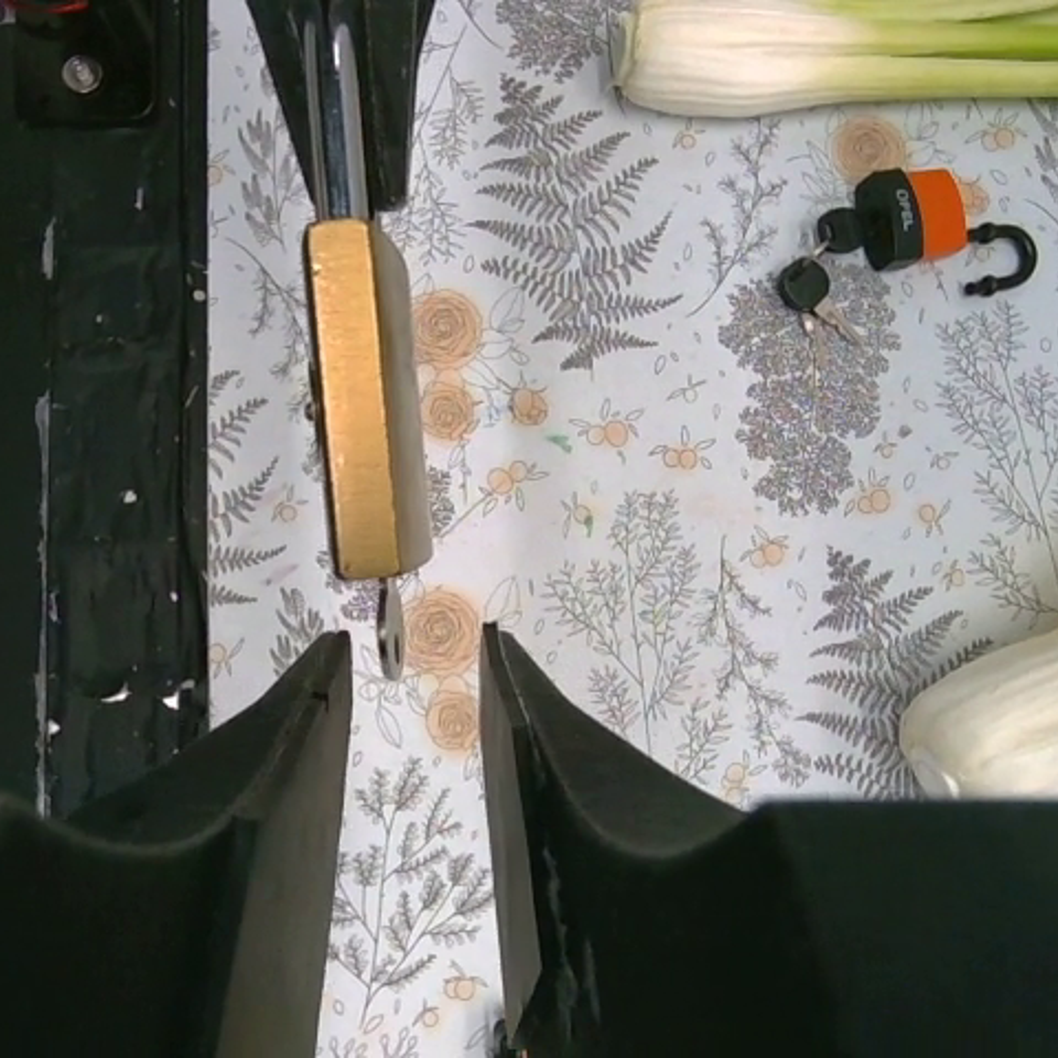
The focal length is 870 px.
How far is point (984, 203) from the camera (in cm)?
43.4
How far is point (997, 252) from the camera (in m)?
0.431
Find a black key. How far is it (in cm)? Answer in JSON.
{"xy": [836, 230], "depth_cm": 41.4}
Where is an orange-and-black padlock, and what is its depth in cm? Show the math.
Position in the image: (904, 219)
Edge pixels: (923, 261), (947, 170)
Apparent span = √((947 − 923)² + (261 − 170)²) = 94 px
Real span ≈ 4.7 cm
Distance from the camera = focal length × real span / apparent span = 870 × 4.7 / 94 = 43.5 cm
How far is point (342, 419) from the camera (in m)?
0.122
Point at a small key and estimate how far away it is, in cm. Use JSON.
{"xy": [803, 285], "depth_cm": 41.5}
